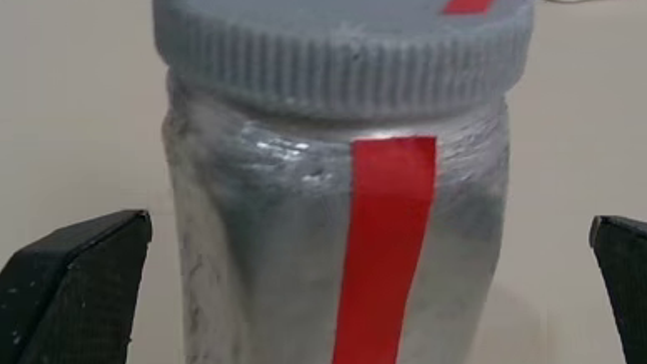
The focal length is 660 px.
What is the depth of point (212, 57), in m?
0.070
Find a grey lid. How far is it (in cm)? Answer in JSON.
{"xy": [305, 25], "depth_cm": 6.5}
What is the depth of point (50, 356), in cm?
6.7
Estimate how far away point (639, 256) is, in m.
0.089
